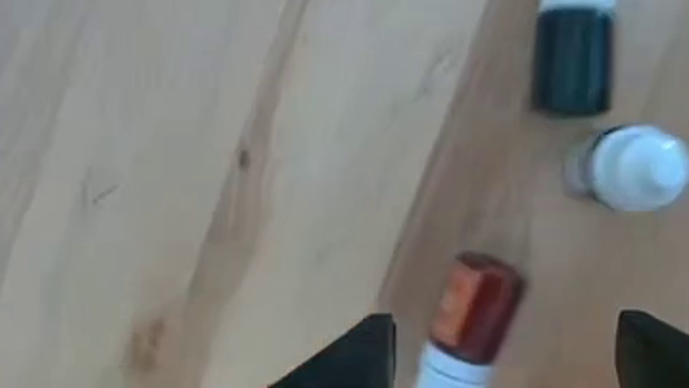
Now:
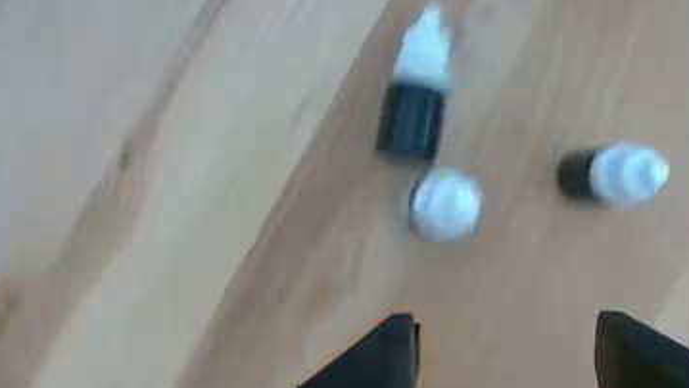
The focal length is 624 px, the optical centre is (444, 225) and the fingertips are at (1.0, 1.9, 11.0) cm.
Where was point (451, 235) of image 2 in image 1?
[651, 202]
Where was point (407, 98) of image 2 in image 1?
[568, 30]
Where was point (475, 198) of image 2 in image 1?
[679, 157]
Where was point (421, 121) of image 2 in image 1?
[590, 58]
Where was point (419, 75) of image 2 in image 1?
out of view
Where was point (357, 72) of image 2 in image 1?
[497, 6]
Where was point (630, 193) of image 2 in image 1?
out of view
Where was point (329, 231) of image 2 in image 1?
[486, 213]
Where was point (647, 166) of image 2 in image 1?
out of view
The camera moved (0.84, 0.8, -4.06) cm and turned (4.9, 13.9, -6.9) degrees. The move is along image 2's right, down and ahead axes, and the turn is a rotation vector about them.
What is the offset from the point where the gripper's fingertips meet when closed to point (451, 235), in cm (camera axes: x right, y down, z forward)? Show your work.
Match in image 1: (651, 202)
Lens distortion: small
With the camera's turn undone = (651, 202) rotated by (-4.9, -13.9, 6.9) degrees = (491, 270)
Parallax in x = 491 − 451 = 40 px
Pixels from centre = 491 − 444 = 47 px
Depth = (focal length × move right − pixels from centre × move ahead) ÷ parallax = (624 × 0.84 − 47 × (-4.06)) ÷ 40 = (524.16 − (-190.82)) ÷ 40 = 714.98 ÷ 40 = 17.9 cm
Right of the camera = (x − centre x) × depth ÷ focal length = (451 − 444) × 17.9 ÷ 624 = 0.2 cm
Down from the camera = (y − centre y) × depth ÷ focal length = (235 − 225) × 17.9 ÷ 624 = 0.3 cm
From the fingertips = (right, down, depth) − fingertips = (0.2, 0.3, 17.9) − (1.0, 1.9, 11.0) = (-0.8, -1.6, 6.9) cm
Is that point where the fingertips would close? no
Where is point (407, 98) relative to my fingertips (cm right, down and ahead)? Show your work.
Match in image 1: (568, 30)
Lens distortion: small
With the camera's turn undone = (568, 30) rotated by (-4.9, -13.9, 6.9) degrees = (433, 97)
Parallax in x = 433 − 407 = 26 px
Pixels from centre = 433 − 444 = -11 px
Depth = (focal length × move right − pixels from centre × move ahead) ÷ parallax = (624 × 0.84 − (-11) × (-4.06)) ÷ 26 = (524.16 − 44.66) ÷ 26 = 479.5 ÷ 26 = 18.4 cm
Right of the camera = (x − centre x) × depth ÷ focal length = (407 − 444) × 18.4 ÷ 624 = -1.1 cm
Down from the camera = (y − centre y) × depth ÷ focal length = (98 − 225) × 18.4 ÷ 624 = -3.7 cm
From the fingertips = (right, down, depth) − fingertips = (-1.1, -3.7, 18.4) − (1.0, 1.9, 11.0) = (-2.1, -5.6, 7.4) cm
Is that point where the fingertips would close? no
